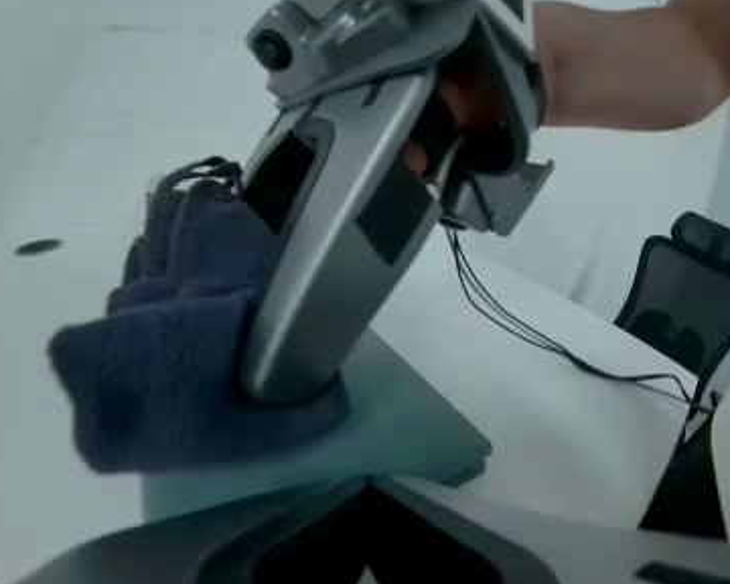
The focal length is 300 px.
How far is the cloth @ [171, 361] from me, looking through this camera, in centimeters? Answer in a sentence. From where the picture was taken, the cloth @ [171, 361] is about 8.1 centimeters away.
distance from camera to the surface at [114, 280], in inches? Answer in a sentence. In camera coordinates, the surface at [114, 280] has a depth of 9.7 inches.
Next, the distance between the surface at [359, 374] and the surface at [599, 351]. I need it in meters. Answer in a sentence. The vector from the surface at [359, 374] to the surface at [599, 351] has a length of 0.341 meters.
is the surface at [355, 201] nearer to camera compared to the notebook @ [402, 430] Yep
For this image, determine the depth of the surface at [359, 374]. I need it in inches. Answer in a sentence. Along the camera's viewing axis, the surface at [359, 374] is 6.6 inches out.
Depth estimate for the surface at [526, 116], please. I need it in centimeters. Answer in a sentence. Relative to the camera, the surface at [526, 116] sits at a depth of 10.2 centimeters.
